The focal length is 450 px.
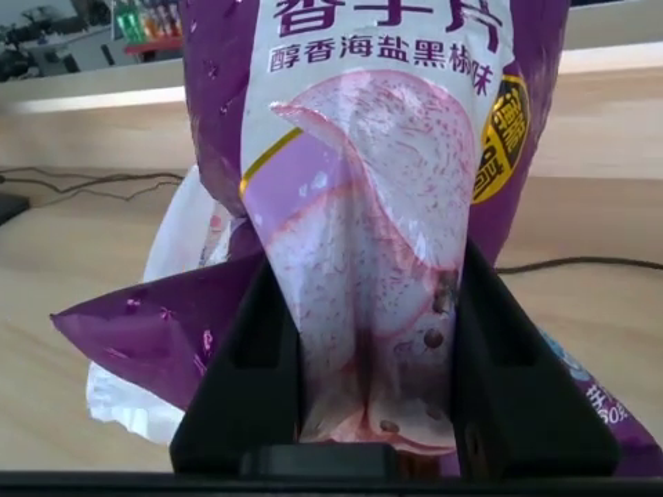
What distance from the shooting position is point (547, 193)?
537 millimetres

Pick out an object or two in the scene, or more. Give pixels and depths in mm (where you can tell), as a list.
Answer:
- purple pouch (365, 207)
- dark cable (642, 264)
- white shopping bag (178, 256)
- wooden counter (20, 325): 512 mm

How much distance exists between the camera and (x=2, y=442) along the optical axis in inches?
15.03

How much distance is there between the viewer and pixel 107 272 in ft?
1.919

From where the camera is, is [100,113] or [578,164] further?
[100,113]

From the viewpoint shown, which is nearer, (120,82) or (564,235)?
(564,235)

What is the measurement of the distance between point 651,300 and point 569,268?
0.075 metres

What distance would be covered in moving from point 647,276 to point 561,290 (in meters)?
0.080

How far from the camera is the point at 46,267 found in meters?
0.612

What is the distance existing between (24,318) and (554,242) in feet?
1.980

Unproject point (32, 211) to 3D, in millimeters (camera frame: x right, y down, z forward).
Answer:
(-512, -63, 777)

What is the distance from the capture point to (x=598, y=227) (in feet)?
1.579

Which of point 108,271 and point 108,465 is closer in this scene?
point 108,465

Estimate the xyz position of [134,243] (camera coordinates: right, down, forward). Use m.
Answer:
(-0.277, -0.007, 0.639)

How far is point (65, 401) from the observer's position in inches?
16.20

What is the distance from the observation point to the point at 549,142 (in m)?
0.526

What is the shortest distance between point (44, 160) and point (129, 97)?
0.516m

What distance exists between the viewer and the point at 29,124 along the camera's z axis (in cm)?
93.0
